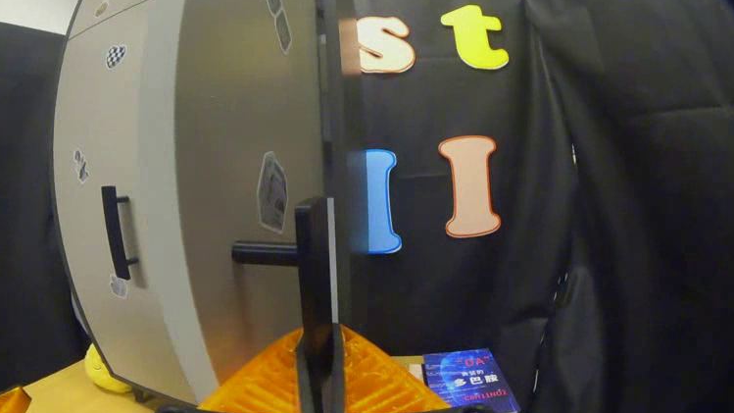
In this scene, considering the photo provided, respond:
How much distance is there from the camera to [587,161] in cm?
27.5

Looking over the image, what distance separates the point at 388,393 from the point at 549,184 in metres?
0.32

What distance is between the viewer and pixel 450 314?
36.0cm

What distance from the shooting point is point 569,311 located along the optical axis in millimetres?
296

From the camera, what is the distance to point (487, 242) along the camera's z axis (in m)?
0.34

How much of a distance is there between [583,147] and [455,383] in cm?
29.0

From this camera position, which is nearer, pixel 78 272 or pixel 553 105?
pixel 78 272

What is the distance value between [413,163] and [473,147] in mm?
73

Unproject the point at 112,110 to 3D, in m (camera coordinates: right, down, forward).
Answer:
(-0.134, -0.058, 0.119)

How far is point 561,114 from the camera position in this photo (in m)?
0.30

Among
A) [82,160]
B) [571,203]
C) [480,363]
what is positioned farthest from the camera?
[571,203]

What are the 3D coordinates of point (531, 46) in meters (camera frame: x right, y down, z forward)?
(0.217, -0.222, 0.310)

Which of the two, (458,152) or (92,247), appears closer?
(92,247)

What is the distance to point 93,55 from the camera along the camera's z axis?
0.11m

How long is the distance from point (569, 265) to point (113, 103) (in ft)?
1.45

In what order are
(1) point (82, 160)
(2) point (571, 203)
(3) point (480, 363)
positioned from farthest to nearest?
(2) point (571, 203), (3) point (480, 363), (1) point (82, 160)

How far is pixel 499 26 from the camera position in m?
0.31

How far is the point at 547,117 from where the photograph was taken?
313 millimetres

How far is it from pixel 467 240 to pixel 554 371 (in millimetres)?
231

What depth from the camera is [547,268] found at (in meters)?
0.32

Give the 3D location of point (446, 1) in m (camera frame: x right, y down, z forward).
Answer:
(0.113, -0.292, 0.313)

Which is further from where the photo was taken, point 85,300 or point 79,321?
point 79,321

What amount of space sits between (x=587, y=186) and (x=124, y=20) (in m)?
0.43
